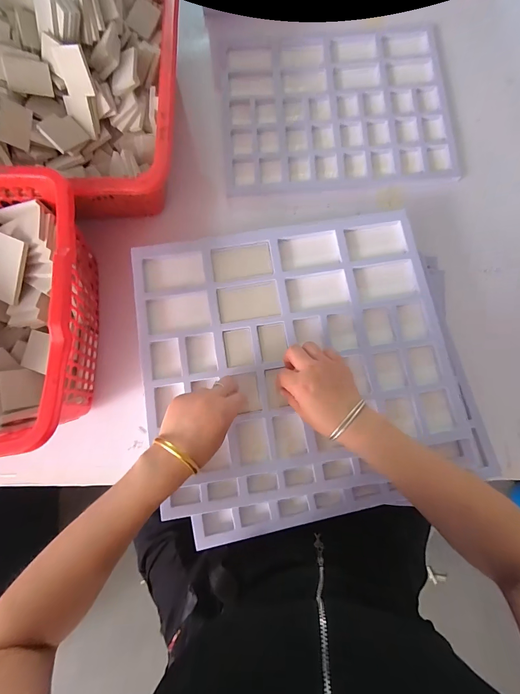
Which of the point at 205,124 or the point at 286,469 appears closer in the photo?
the point at 286,469

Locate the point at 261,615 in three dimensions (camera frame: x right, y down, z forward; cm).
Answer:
(0.2, 30.5, 35.8)

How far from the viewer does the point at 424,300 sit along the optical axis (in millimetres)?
459

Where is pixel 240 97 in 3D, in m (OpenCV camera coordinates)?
(-0.037, -0.480, 0.607)

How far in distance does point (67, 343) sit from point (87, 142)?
328mm

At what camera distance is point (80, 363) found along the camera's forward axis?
1.483ft

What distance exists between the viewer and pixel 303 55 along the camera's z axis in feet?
2.027

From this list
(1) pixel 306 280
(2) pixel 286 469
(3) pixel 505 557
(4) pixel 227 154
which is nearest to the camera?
(3) pixel 505 557

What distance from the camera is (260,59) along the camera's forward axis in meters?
0.620

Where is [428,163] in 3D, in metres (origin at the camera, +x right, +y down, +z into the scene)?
(0.309, -0.337, 0.580)

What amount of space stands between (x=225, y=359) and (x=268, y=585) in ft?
0.930

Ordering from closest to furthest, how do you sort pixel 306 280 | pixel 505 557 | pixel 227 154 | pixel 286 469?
pixel 505 557
pixel 286 469
pixel 306 280
pixel 227 154

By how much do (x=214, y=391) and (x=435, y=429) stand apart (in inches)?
11.78

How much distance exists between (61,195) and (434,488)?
1.778 ft

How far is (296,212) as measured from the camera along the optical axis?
576 mm

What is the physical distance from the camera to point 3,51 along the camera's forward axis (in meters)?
0.406

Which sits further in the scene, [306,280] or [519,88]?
[519,88]

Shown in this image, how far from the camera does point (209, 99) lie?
611 mm

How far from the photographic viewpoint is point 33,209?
426 millimetres

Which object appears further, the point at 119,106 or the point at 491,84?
the point at 491,84

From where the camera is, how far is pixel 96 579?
0.306 metres

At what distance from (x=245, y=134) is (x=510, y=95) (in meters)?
0.523

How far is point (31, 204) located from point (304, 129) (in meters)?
0.480
